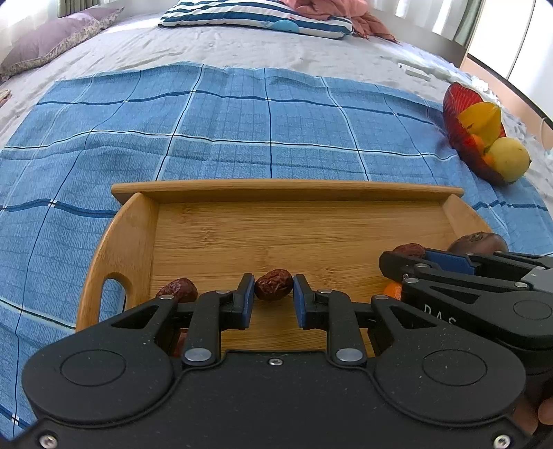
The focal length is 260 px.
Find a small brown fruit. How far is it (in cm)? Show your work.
Location: (273, 286)
Endpoints: (266, 273), (281, 298)
Size in the image = sqrt((281 - 266)^2 + (298 - 273)^2) = 29 px
Physical size: about 1.8 cm
Distance from the camera = focal length * physical size / size in the image = 260 * 1.8 / 29 = 16.1 cm
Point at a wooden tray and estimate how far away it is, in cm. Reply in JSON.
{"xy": [210, 232], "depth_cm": 19.6}
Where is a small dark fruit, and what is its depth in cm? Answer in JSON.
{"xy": [183, 289], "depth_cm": 14.9}
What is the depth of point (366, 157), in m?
0.299
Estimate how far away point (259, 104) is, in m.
0.327
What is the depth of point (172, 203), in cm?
20.5
